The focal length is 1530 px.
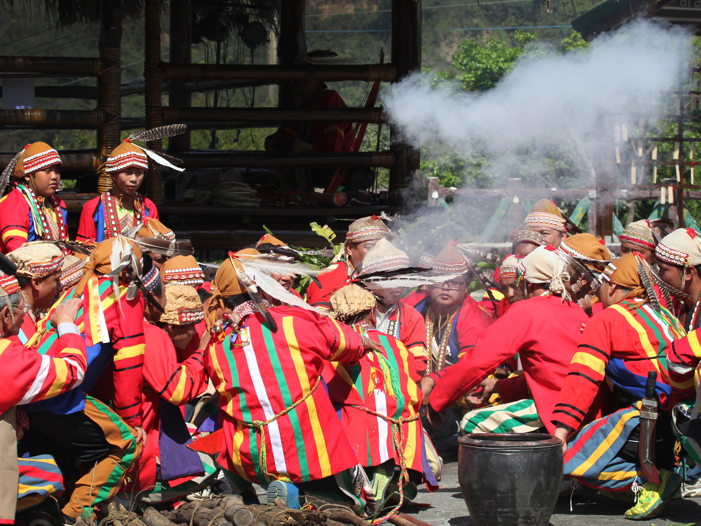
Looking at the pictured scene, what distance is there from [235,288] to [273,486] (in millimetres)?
1041

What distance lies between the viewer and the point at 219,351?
748cm

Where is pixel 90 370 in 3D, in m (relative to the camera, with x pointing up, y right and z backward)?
(-0.52, -1.26, -7.46)

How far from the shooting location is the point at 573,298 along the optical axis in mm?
9891

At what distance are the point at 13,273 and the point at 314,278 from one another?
4.38 m

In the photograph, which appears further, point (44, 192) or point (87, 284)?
point (44, 192)

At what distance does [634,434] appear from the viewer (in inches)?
317

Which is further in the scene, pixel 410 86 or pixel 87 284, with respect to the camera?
pixel 410 86

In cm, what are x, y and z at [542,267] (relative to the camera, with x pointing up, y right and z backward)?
(-2, 109, -871)

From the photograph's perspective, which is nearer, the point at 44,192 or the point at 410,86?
the point at 44,192

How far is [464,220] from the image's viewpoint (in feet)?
67.9

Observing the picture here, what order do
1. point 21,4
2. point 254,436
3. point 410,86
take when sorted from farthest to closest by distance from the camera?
point 21,4
point 410,86
point 254,436

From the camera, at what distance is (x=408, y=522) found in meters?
7.63

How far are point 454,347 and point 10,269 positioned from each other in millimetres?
4986

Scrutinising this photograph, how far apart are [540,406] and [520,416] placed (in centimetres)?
29

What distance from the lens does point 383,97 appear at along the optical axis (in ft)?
50.9

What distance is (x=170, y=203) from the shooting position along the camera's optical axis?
1405 cm

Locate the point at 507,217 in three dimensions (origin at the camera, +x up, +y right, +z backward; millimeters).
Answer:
(683, 2354, -23011)

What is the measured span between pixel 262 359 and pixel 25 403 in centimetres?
118

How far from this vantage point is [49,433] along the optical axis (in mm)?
7442

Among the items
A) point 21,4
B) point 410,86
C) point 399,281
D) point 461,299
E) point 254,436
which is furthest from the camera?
point 21,4

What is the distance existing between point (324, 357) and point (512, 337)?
133cm

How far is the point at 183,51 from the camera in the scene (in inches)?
758
